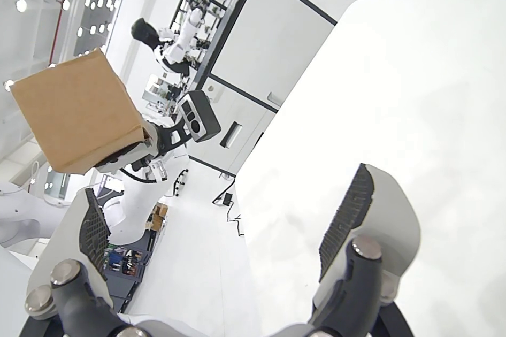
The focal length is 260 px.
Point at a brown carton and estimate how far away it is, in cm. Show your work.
Location: (79, 112)
Endpoints: (35, 136), (124, 86)
Apparent span = √((124 − 35)² + (136 − 86)²) = 102 px
True span ≈ 8.5 cm
Depth = focal length × true span / apparent span = 260 × 8.5 / 102 = 21.7 cm
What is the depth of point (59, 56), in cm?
592.2
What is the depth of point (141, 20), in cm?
209.5
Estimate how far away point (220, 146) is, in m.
1.115
